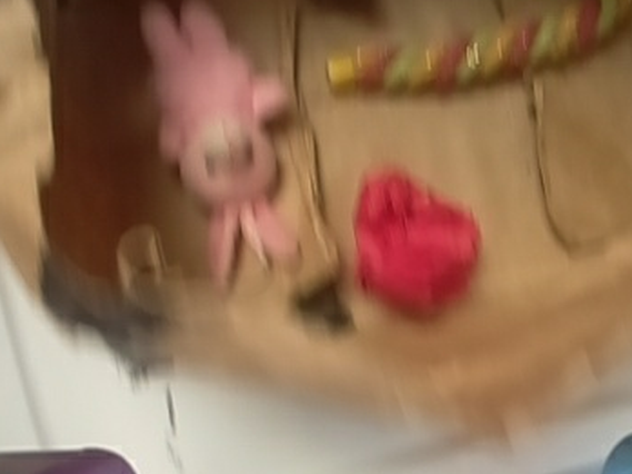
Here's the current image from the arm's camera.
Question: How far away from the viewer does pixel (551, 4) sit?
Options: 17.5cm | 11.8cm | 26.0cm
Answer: 26.0cm

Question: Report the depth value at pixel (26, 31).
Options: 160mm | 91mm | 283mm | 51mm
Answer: 160mm

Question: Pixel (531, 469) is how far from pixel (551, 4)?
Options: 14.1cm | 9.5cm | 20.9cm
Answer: 20.9cm

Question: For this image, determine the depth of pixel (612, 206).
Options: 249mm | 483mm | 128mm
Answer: 249mm

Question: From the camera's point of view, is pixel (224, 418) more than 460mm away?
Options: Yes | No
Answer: No

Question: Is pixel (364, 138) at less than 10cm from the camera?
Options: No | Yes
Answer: No

